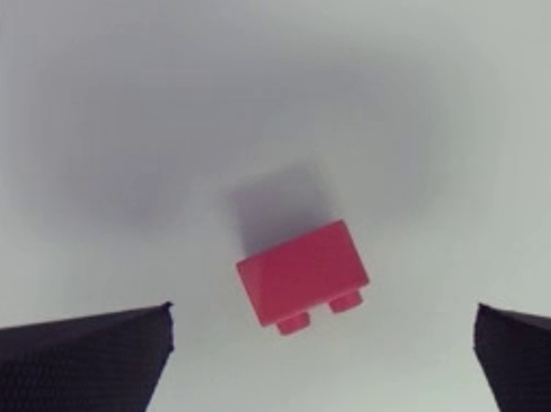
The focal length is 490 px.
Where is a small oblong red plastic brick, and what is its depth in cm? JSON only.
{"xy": [304, 278], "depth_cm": 12.9}
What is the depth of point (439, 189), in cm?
16.7
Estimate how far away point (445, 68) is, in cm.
17.5
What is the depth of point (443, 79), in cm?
17.4
